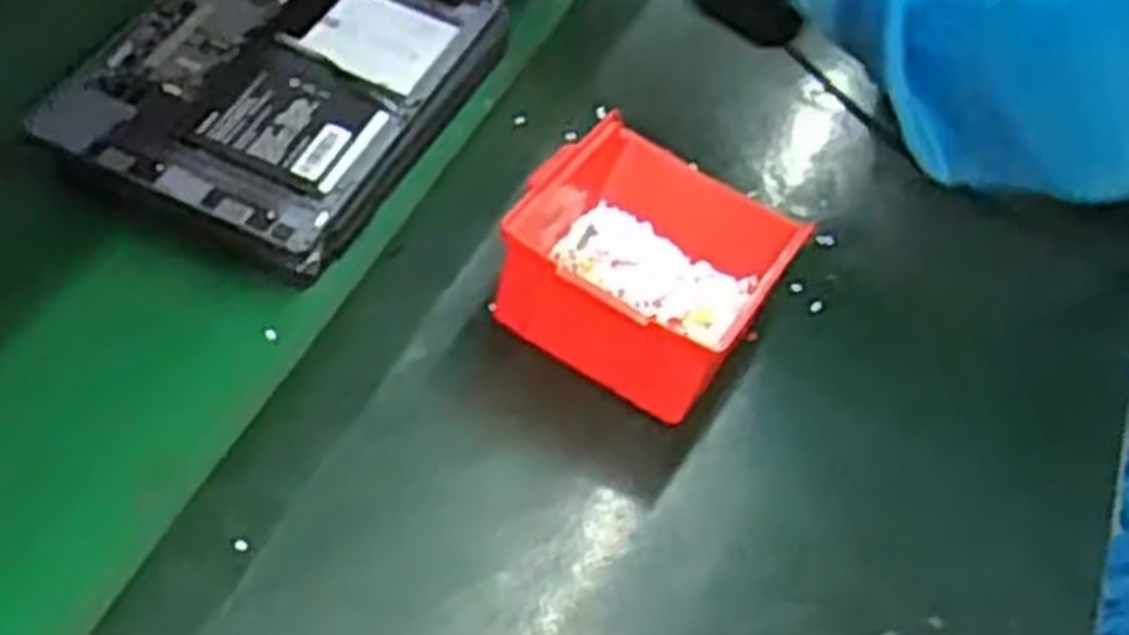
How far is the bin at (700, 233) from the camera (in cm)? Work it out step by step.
Edges: (521, 195), (749, 331)
Physical size ≈ 13.4 cm
Size in pixels = sqrt((749 - 521)^2 + (331 - 195)^2) = 265 px
Focal length ≈ 1160 px
Depth = focal length * physical size / size in pixels = 1160 * 13.4 / 265 = 58.7 cm
